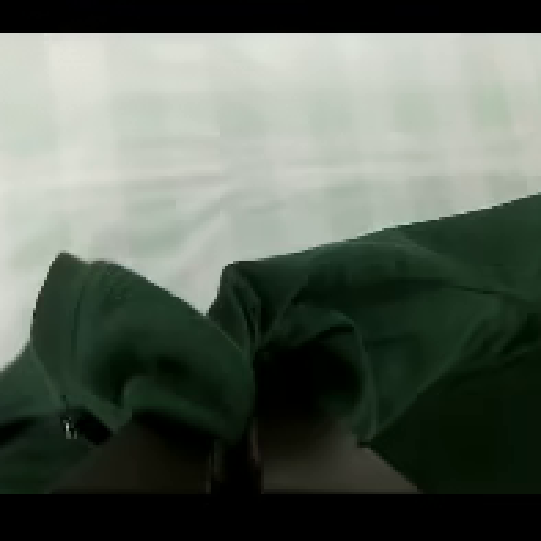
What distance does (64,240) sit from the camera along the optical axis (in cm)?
43.5

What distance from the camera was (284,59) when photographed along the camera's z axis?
522mm

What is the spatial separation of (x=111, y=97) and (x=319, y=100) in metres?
0.164

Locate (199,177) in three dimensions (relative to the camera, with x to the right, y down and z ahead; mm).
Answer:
(-52, -68, 477)

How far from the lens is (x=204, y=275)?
0.464m

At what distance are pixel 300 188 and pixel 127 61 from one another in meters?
0.157

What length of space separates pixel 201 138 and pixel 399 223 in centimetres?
17.0

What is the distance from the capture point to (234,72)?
0.504 meters

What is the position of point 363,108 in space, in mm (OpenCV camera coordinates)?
(75, -131, 539)

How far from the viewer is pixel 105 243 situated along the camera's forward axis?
0.444m

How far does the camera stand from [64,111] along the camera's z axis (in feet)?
1.483

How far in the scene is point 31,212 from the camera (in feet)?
1.414

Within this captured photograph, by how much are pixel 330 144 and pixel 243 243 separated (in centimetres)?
11.2

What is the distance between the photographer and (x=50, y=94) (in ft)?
1.479

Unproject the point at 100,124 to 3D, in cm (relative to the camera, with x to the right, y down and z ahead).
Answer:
(-12.0, -10.2, 46.0)

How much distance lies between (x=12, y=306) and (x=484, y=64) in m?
0.446

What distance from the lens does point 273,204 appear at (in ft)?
1.618

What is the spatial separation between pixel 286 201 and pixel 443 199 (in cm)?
13.9
